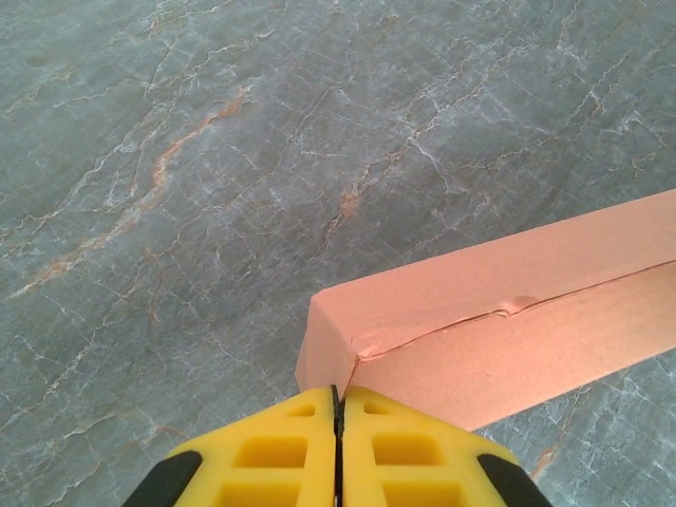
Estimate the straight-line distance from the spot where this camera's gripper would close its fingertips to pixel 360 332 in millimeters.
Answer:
18

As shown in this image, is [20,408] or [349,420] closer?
[349,420]

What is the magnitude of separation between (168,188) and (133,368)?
10.2 cm

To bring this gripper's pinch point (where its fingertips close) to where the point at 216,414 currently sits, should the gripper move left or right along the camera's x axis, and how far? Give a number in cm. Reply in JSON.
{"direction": "left", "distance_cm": 5.8}

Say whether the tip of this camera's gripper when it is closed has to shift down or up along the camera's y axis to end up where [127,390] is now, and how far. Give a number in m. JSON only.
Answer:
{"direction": "down", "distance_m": 0.032}

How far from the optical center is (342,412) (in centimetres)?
7.6

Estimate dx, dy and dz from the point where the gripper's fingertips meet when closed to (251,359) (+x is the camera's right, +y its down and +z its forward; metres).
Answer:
(-0.042, 0.019, 0.118)

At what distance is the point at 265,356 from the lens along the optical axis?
0.698 ft

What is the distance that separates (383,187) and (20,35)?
26.0 centimetres

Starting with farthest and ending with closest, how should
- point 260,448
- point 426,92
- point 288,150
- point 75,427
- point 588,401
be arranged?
point 426,92 → point 288,150 → point 588,401 → point 75,427 → point 260,448

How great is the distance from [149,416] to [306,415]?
154mm

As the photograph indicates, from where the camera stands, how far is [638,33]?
1.036ft

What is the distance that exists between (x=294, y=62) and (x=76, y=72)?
0.462 feet

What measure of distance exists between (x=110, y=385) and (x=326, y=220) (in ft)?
0.46

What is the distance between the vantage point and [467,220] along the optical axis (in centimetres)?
24.9

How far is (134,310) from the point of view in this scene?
8.51 inches

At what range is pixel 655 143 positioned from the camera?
279 mm

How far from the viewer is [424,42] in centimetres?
29.6

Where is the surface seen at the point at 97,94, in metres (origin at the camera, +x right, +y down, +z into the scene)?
(-0.149, -0.101, 0.261)

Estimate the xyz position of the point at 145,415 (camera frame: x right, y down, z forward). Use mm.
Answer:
(-91, 78, 199)

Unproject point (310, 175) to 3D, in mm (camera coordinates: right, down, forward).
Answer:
(-14, -48, 251)

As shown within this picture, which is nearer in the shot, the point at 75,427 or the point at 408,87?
the point at 75,427

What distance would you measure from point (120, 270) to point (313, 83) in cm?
16.8

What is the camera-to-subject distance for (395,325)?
9.7cm

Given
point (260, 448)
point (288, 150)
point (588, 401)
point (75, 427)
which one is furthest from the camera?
point (288, 150)

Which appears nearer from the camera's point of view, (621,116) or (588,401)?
(588,401)

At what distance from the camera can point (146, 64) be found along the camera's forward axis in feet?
0.89
